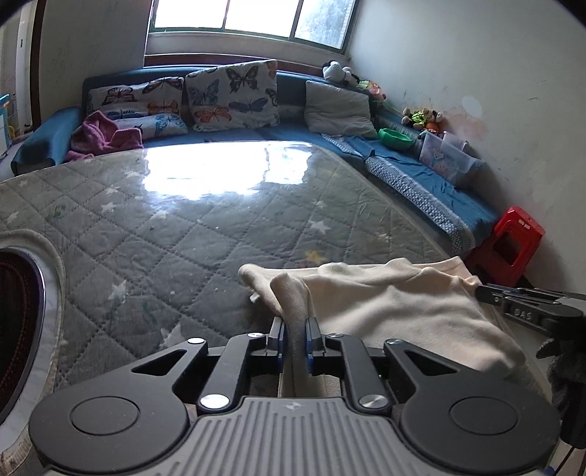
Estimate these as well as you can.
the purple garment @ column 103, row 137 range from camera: 0.95 meters
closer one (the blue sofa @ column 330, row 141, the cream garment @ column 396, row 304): the cream garment
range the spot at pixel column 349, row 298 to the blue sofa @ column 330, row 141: 1.63 meters
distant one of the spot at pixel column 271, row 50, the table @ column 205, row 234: the spot at pixel column 271, row 50
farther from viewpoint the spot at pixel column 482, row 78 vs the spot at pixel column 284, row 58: the spot at pixel column 284, row 58
